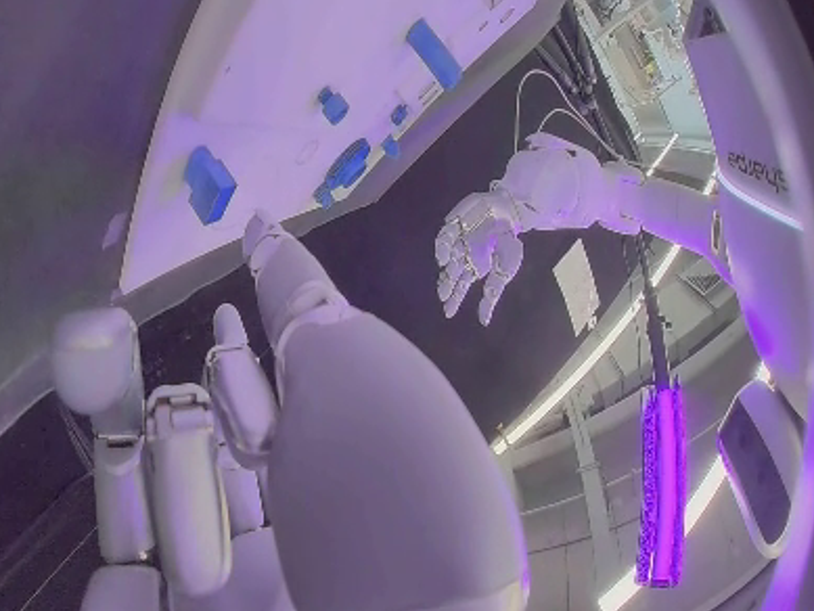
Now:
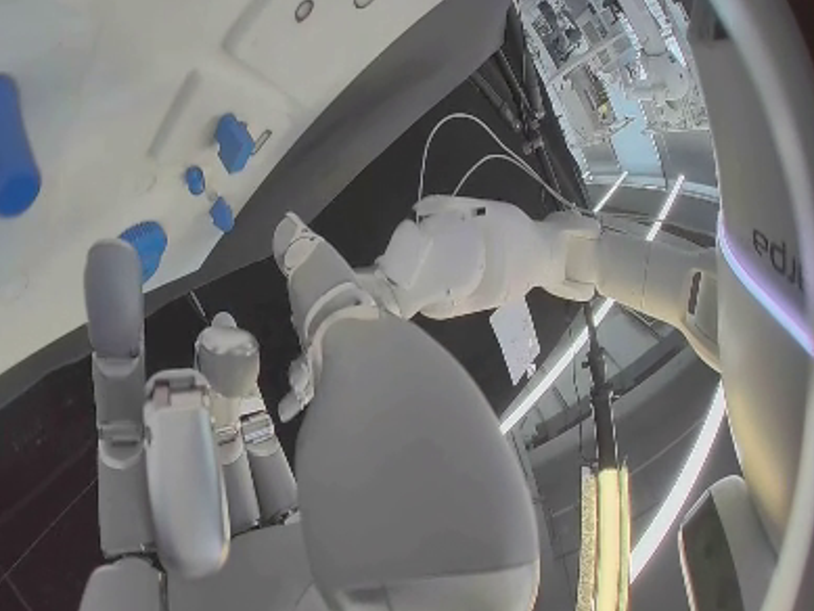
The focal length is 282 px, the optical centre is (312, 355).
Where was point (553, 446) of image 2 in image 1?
[610, 415]
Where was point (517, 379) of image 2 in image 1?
[579, 330]
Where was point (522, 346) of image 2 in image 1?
[583, 297]
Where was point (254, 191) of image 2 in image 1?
[398, 135]
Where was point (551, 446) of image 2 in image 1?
[608, 415]
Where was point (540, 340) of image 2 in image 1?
[600, 292]
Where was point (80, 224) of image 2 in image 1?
[347, 124]
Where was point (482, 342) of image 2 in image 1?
[547, 291]
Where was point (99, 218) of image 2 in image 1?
[353, 125]
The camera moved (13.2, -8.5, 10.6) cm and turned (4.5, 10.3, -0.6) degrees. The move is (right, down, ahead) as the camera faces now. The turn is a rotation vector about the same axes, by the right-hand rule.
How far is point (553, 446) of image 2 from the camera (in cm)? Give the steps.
Match in image 1: (610, 415)
Lens distortion: too large to triangulate
Estimated depth ≈ 221.0 cm
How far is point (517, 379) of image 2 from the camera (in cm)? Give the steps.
Match in image 1: (579, 330)
Lens distortion: too large to triangulate
Estimated depth ≈ 106.1 cm
